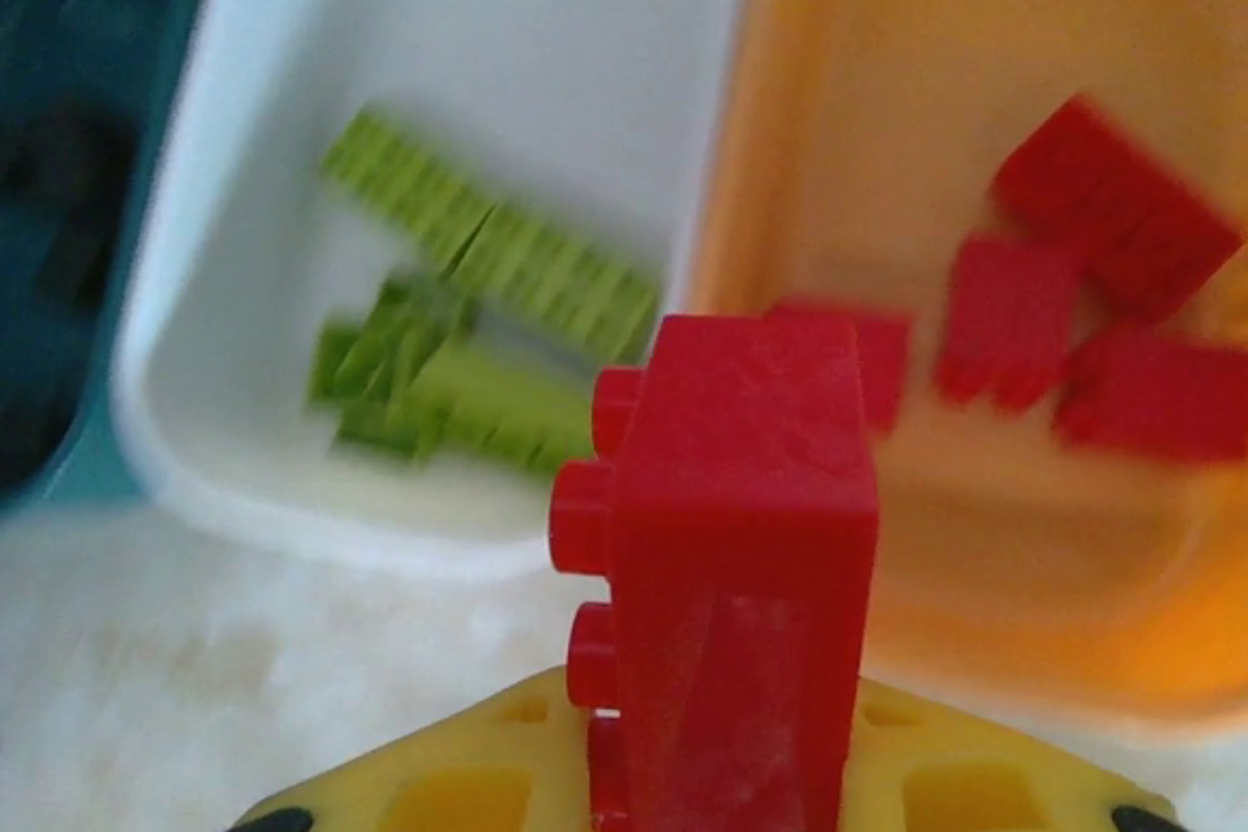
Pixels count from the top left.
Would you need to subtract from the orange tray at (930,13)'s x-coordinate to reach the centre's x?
Yes
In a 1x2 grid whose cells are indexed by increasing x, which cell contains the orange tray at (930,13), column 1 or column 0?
Column 1
